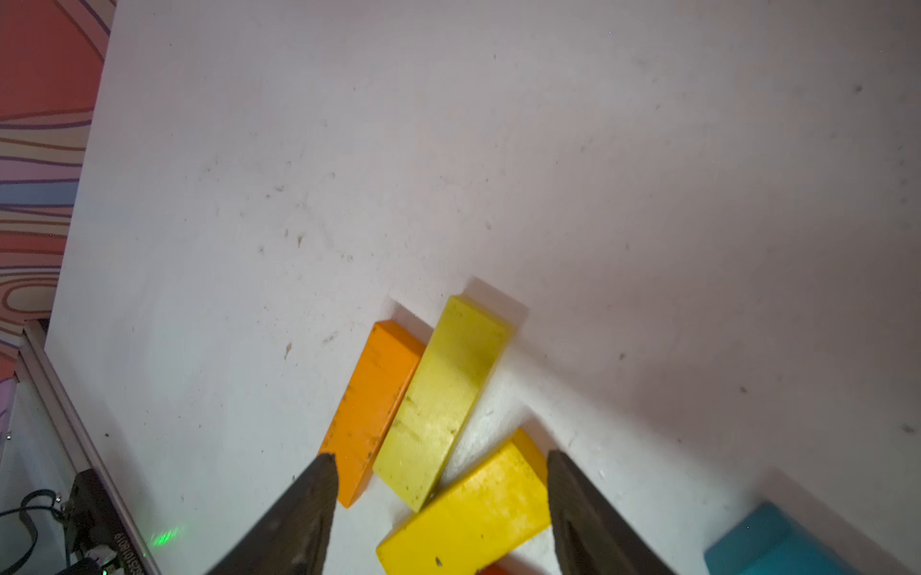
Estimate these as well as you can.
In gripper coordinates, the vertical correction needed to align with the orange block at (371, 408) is 1.3 in down.
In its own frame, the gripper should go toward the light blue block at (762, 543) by 3.7 in to the right and 0.8 in down.
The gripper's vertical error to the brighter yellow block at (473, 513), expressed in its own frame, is 2.0 in down.
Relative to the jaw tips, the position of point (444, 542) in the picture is lower.
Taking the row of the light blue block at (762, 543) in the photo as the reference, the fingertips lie above it.
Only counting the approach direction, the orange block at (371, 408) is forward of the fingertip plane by 2.1 in.
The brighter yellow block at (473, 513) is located 2.2 in from the end effector's fingertips.
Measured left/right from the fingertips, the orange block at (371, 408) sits 1.5 in to the left.
